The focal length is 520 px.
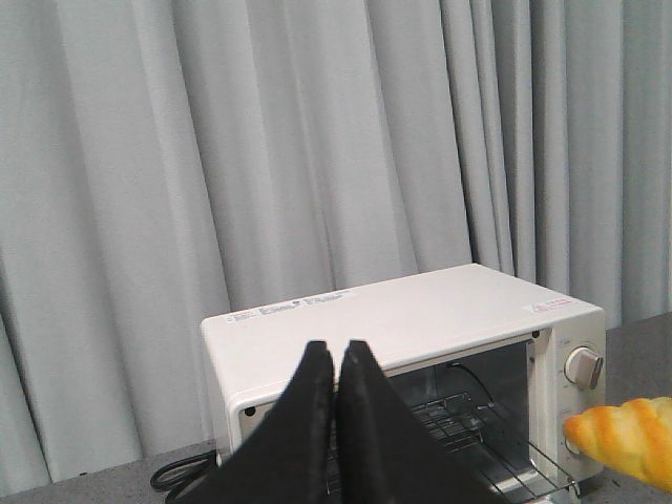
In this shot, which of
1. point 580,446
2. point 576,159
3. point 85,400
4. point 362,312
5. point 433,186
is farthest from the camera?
point 576,159

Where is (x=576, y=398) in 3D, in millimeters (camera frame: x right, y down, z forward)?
(227, 158, 494)

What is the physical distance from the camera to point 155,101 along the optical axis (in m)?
0.60

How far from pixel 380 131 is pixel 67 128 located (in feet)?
1.25

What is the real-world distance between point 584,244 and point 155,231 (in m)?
0.71

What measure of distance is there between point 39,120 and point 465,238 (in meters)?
0.59

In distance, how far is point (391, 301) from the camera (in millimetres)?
558

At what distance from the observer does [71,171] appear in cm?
60.9

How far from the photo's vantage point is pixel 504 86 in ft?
2.65

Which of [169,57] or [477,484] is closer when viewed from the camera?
[477,484]

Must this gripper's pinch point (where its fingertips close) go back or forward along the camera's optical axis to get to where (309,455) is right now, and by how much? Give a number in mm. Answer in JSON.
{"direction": "back", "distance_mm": 46}

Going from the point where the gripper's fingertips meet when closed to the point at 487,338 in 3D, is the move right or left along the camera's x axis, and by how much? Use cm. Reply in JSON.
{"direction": "right", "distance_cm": 13.1}

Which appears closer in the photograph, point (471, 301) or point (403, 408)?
point (403, 408)

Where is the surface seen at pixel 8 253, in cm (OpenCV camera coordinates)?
(-36.4, 2.5, 58.0)

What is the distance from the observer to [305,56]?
684 millimetres

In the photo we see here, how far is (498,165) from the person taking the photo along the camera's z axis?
80.4cm

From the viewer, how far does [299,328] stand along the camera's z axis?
50.6cm

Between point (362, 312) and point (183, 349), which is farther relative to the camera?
point (183, 349)

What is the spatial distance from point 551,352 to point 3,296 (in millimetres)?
589

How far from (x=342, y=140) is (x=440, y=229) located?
0.721 feet

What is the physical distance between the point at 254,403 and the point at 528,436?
0.966 ft

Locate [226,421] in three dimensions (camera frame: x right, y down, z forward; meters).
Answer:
(-0.085, 0.147, 0.403)

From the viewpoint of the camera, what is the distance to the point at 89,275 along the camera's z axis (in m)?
0.62

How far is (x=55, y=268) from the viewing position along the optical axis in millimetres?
601

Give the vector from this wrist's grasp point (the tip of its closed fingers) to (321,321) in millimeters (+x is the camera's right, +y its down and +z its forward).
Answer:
(-14, 58, 401)

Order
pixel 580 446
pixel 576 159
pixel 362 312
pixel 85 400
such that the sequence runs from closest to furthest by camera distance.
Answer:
pixel 580 446 → pixel 362 312 → pixel 85 400 → pixel 576 159

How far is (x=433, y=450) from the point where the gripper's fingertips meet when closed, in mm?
46
